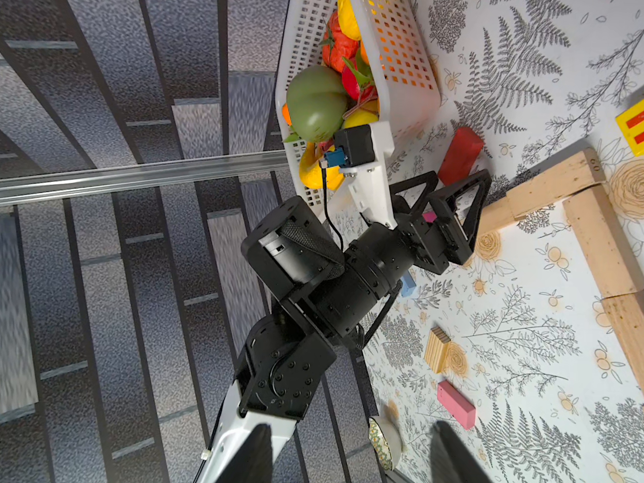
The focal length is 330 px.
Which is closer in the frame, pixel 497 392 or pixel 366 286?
pixel 366 286

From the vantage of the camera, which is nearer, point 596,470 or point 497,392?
point 596,470

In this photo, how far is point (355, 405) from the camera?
78.9 centimetres

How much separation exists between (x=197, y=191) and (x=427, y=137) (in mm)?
590

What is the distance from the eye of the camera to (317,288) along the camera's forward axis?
0.977 feet

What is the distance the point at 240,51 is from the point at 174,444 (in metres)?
0.70

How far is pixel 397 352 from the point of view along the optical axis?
0.59 metres

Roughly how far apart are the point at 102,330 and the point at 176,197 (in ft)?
0.99

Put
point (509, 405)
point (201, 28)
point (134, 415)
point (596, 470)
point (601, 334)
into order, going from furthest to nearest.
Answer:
point (134, 415)
point (201, 28)
point (509, 405)
point (596, 470)
point (601, 334)

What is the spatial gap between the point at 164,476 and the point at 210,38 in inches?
29.20

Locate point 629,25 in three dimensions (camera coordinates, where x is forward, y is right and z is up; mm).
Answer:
(204, 202, 132)

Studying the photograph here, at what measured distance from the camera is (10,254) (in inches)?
27.03

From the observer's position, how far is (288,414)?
28.6 centimetres

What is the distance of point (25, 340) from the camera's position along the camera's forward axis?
657mm

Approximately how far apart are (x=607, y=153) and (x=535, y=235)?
0.09m

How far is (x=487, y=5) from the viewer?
301mm

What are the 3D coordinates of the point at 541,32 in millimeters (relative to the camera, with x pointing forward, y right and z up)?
(258, 179, 157)

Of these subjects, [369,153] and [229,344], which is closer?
[369,153]

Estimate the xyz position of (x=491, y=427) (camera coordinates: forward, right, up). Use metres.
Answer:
(0.388, 0.213, -0.218)

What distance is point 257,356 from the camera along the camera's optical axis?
279 millimetres

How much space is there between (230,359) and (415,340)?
42.8cm

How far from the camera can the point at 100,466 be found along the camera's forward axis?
636 millimetres

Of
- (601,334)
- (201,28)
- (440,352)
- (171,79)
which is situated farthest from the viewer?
(171,79)
